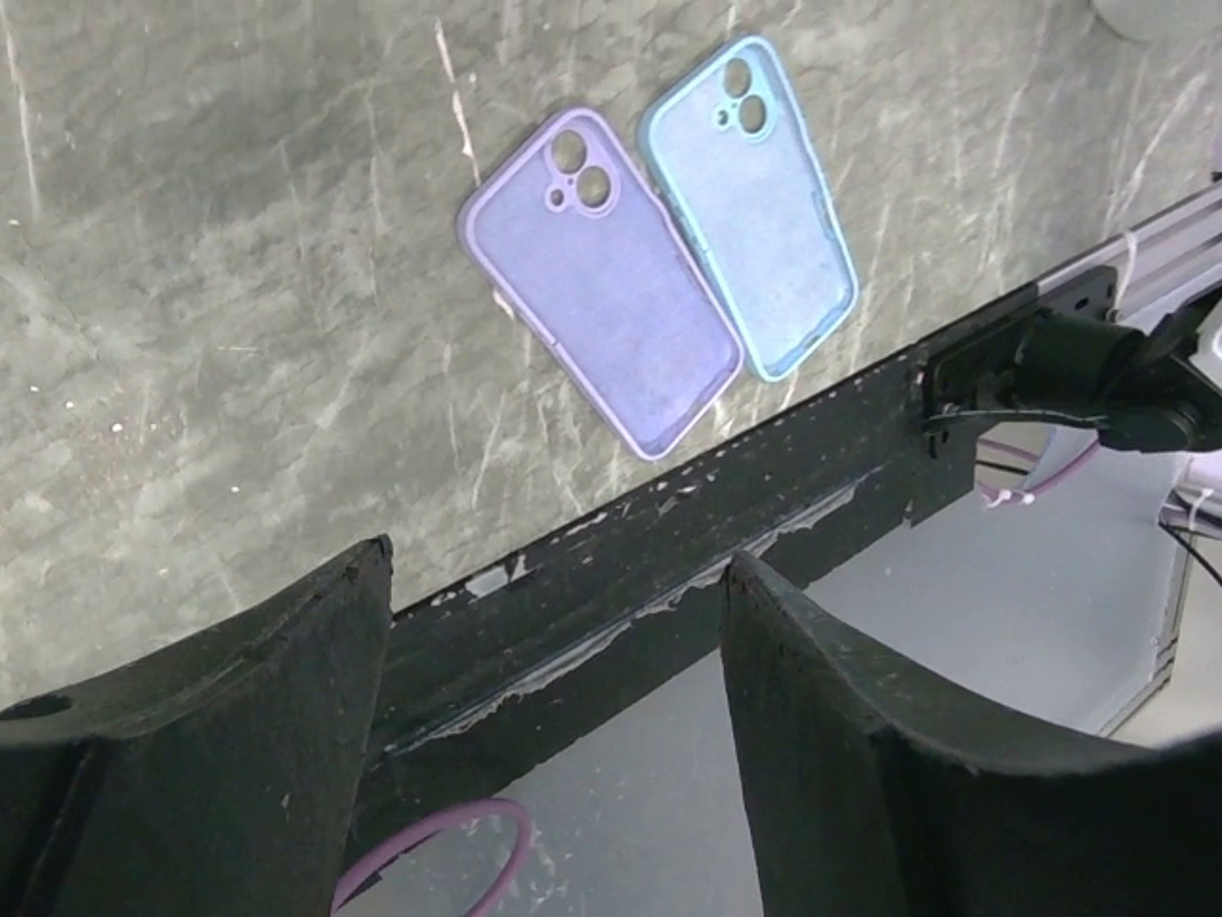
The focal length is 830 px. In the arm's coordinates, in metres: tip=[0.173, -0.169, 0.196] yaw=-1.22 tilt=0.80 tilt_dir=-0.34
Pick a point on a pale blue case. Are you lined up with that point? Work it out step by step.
Pale blue case: at (741, 180)
Where the gripper would land if lowered straight down: (287, 380)
Offset right in the picture ~ 0.205 m
Offset up in the picture ~ 0.074 m
Picture right, in the arm's axes = (cos(yaw), sin(yaw)) = (cos(-1.22), sin(-1.22)) = (0.344, -0.939)
Picture up, in the arm's axes = (-sin(yaw), cos(yaw)) = (0.939, 0.344)
Move = offset right * picture right + offset up * picture up = 0.205 * (0.344, -0.939) + 0.074 * (0.939, 0.344) = (0.140, -0.167) m
New position = tip + move = (0.173, -0.169) + (0.140, -0.167) = (0.313, -0.336) m
Distance to move = sqrt(0.140**2 + (-0.167)**2) = 0.218 m
Lined up (within 0.02 m)? 0.218 >= 0.02, so no
